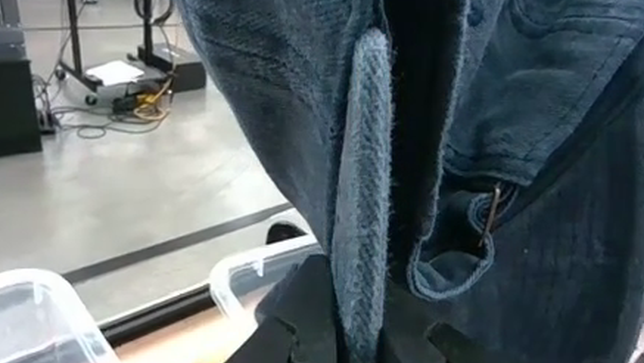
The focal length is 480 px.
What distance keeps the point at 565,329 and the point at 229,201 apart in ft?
7.356

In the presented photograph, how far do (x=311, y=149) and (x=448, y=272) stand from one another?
0.073m

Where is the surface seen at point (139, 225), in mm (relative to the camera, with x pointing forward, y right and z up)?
(2050, -802, -191)

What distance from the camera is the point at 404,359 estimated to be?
6.4cm

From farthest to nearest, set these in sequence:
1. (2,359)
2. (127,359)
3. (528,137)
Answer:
(127,359) → (2,359) → (528,137)

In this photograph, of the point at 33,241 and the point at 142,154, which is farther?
the point at 142,154

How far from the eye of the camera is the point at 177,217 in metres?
2.154

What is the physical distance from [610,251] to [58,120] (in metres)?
3.011

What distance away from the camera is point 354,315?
2.98 inches

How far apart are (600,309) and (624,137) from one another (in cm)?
5.7

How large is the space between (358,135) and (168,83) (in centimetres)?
349.1

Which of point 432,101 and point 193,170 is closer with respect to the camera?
point 432,101

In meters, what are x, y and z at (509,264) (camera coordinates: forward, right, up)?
(0.164, 0.064, -0.029)

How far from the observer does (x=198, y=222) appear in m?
2.144

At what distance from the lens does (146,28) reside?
3.273m

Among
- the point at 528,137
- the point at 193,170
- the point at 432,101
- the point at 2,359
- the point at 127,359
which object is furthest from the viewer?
the point at 193,170

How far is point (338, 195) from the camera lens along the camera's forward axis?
8.7cm

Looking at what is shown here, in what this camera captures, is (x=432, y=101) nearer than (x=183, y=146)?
Yes

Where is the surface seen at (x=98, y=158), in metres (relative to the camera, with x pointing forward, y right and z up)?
(2.497, -1.198, 0.122)

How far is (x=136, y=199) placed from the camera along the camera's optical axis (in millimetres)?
2223

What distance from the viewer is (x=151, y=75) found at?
326.0 centimetres

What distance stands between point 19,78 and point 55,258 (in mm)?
1004

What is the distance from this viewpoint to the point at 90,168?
2396mm
